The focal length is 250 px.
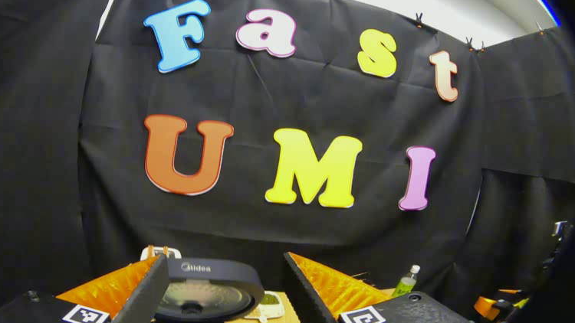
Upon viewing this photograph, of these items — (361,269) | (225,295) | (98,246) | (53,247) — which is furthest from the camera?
(361,269)

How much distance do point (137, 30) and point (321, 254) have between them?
125.1 centimetres

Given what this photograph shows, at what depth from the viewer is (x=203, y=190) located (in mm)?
792

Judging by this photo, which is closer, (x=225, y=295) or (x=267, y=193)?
(x=225, y=295)

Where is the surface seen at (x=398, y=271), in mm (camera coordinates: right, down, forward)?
(503, 523, 877)

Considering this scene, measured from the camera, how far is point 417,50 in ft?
3.03

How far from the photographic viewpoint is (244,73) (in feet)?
2.64

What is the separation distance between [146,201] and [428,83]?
1263mm

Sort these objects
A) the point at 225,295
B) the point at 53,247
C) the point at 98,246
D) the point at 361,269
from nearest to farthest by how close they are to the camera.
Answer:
the point at 225,295 → the point at 53,247 → the point at 98,246 → the point at 361,269

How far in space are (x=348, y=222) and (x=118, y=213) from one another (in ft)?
2.83

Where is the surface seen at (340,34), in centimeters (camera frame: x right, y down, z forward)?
(24.1, -56.2, 84.3)

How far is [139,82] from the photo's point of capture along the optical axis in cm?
73.2

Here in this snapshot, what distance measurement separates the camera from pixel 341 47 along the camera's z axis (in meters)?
0.85

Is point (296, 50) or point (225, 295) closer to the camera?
point (225, 295)

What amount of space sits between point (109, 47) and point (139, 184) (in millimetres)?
649

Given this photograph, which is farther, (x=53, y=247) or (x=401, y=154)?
(x=401, y=154)

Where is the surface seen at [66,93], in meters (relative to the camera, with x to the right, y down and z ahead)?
(-0.742, -0.269, 0.549)

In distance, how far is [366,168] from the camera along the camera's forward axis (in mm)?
906

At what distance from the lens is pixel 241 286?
0.28 m

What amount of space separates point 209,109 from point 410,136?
79.7cm

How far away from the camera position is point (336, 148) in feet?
2.85

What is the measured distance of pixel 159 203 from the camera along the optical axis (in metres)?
0.75

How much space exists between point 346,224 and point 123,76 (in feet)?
3.48
